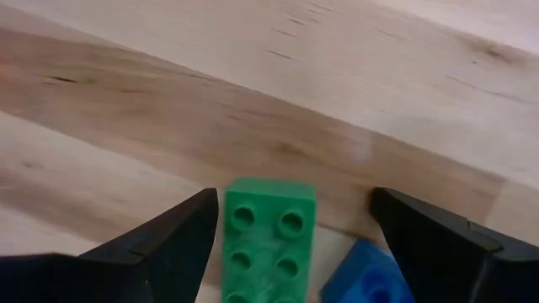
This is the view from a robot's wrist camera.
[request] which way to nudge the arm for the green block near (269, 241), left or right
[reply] Left.
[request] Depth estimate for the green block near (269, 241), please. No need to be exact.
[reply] ~10 centimetres.
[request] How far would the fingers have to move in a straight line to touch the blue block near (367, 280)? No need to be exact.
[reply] ~4 centimetres.
